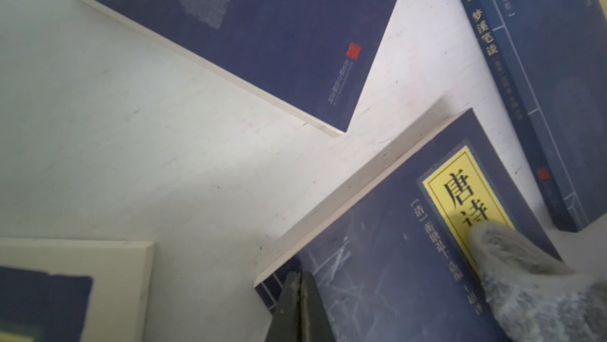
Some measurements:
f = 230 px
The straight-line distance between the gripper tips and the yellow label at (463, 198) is 8 cm.
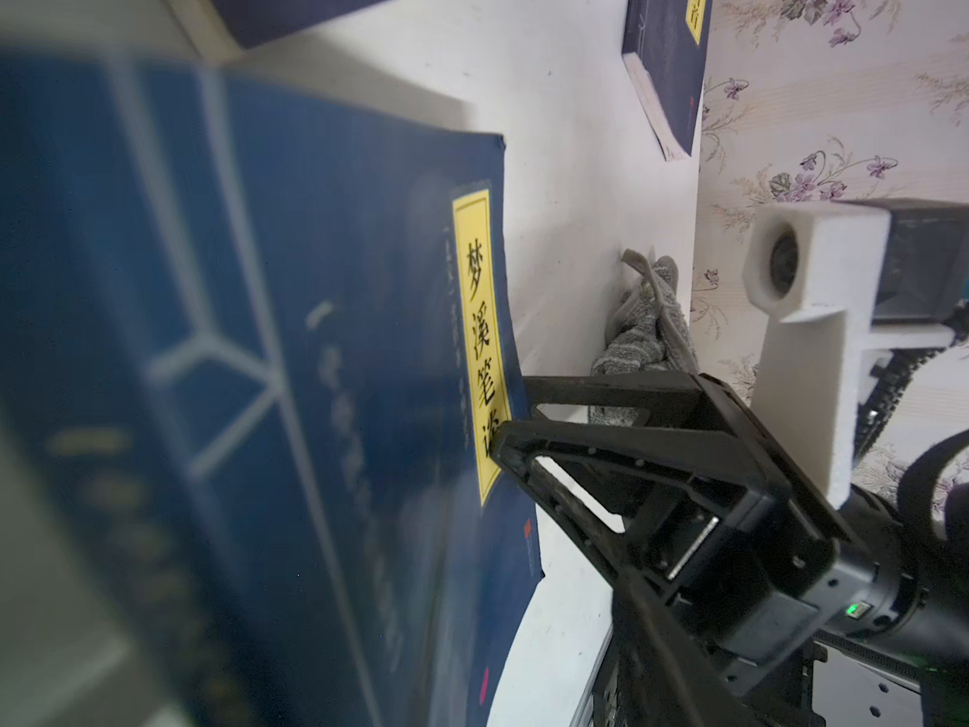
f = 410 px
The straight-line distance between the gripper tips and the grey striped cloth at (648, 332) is 20 cm.
